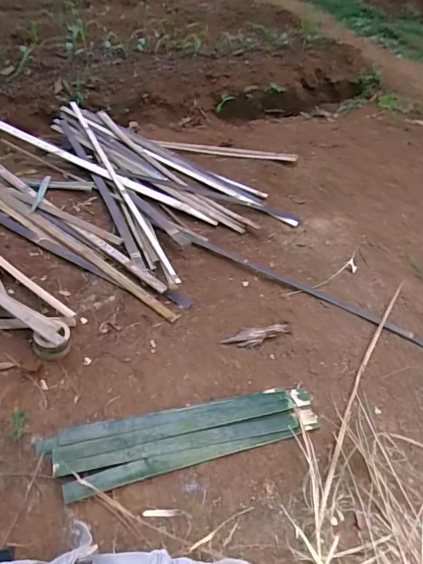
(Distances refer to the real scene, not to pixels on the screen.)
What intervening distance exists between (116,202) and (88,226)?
15.7 cm

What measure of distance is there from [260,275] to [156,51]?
1.75 meters

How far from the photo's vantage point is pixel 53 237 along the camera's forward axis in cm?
123.1

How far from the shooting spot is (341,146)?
1.93 m

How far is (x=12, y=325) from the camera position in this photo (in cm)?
100.3

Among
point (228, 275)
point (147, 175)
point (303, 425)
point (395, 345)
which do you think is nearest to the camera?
point (303, 425)

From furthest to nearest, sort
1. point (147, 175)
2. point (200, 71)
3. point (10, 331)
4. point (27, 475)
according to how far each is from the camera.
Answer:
1. point (200, 71)
2. point (147, 175)
3. point (10, 331)
4. point (27, 475)

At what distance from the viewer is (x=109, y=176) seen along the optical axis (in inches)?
57.29

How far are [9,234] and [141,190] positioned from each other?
44.7 cm

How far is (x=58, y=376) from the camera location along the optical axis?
3.072 feet

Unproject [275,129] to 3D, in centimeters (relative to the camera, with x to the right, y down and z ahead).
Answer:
(30.7, -73.6, 211.9)

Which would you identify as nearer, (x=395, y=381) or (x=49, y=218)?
(x=395, y=381)

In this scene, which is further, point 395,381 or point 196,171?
point 196,171

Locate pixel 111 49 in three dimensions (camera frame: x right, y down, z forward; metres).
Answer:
(-0.555, -1.291, 2.426)

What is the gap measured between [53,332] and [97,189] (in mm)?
643

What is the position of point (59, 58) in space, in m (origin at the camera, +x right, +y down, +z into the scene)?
(-0.827, -1.221, 2.379)

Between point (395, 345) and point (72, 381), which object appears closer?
point (72, 381)

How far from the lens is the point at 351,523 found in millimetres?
759

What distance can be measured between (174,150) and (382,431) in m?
1.29

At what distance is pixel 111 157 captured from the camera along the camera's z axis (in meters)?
1.61

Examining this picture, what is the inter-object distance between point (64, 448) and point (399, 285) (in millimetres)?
1008

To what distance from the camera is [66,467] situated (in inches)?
29.55

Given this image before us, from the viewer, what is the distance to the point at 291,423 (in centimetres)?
87.5
